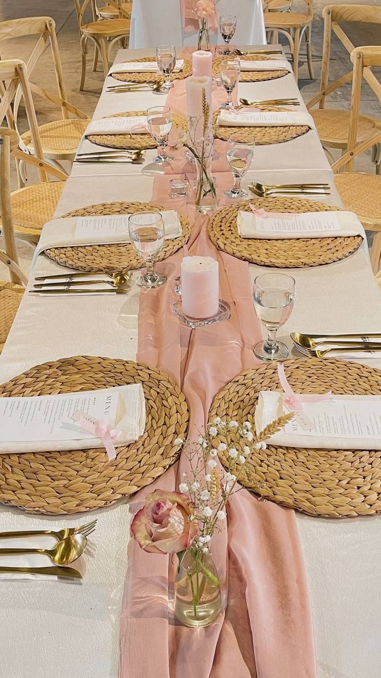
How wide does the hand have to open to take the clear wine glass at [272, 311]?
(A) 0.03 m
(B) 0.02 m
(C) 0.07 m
C
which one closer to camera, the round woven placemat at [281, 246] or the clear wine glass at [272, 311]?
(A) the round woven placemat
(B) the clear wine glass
B
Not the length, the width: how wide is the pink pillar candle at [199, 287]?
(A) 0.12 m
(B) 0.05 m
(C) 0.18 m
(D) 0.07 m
D
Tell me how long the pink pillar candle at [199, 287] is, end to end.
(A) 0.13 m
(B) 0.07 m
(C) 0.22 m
A
